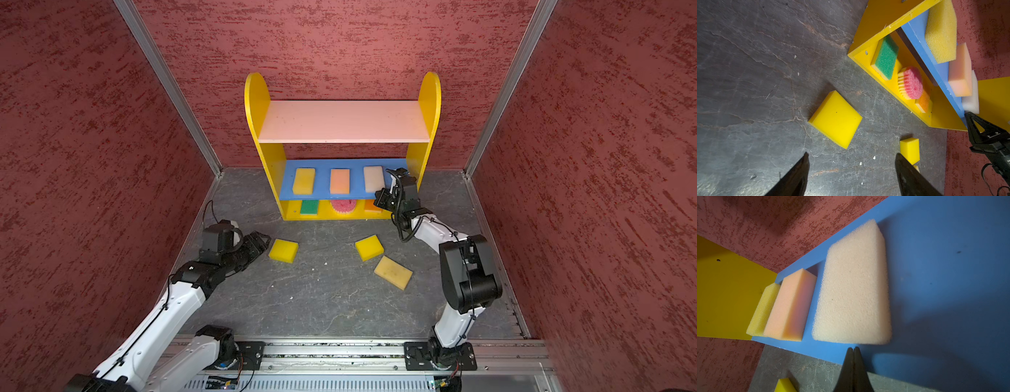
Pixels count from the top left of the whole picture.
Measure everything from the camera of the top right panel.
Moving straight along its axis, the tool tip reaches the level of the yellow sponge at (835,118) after 10.4cm.
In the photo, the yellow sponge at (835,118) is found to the left of the gripper.
